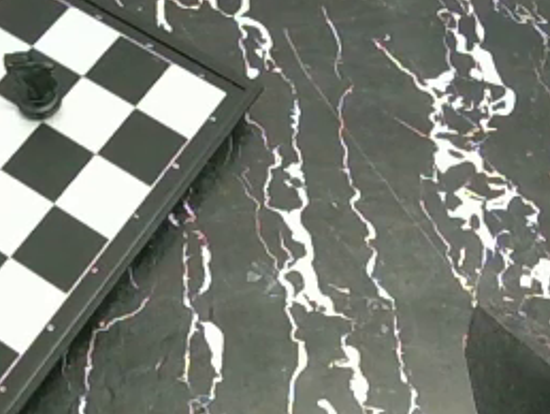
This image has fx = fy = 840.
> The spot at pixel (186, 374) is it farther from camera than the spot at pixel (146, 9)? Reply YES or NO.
NO
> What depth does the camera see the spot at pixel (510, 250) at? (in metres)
around 0.458 m
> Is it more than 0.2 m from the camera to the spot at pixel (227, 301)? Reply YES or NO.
YES
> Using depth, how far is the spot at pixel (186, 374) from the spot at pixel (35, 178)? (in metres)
around 0.127 m
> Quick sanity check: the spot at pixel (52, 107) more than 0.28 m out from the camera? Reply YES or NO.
YES
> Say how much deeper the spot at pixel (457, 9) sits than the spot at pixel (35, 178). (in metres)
around 0.104 m
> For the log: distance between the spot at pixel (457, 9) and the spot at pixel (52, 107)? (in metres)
around 0.259 m
